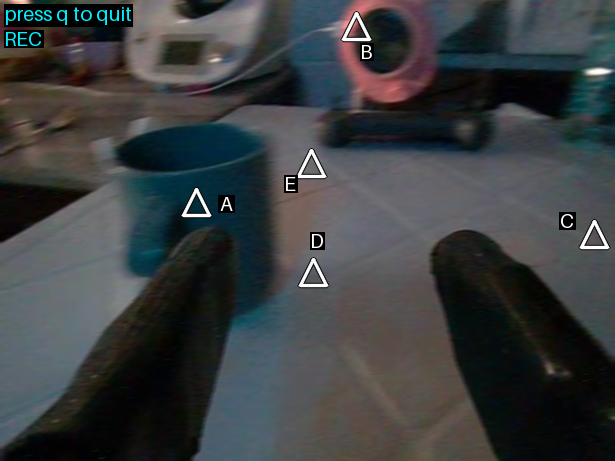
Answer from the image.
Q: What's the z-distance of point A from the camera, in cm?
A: 16.9 centimetres
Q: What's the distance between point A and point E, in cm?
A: 27.5 centimetres
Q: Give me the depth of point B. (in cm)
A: 46.1 centimetres
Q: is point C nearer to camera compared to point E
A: yes
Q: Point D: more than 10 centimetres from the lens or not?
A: yes
